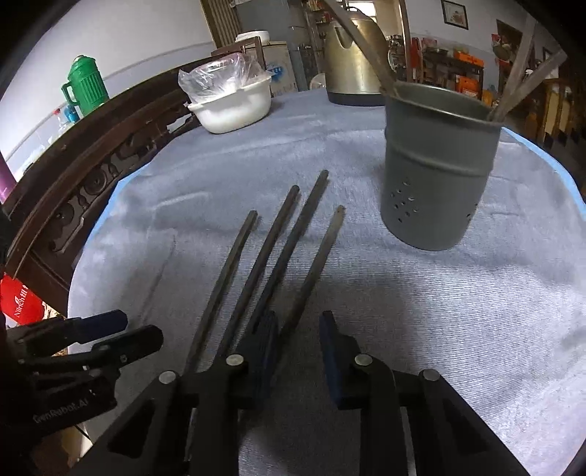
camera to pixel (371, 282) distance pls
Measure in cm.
Maybe 13.7 centimeters.
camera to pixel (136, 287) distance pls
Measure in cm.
Maybe 17.8 centimeters.
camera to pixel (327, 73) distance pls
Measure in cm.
Maybe 34.4 centimeters.
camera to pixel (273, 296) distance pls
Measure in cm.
Maybe 14.4 centimeters.
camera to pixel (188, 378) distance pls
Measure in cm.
Maybe 6.9 centimeters.
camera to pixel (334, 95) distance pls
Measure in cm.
Maybe 36.8 centimeters.
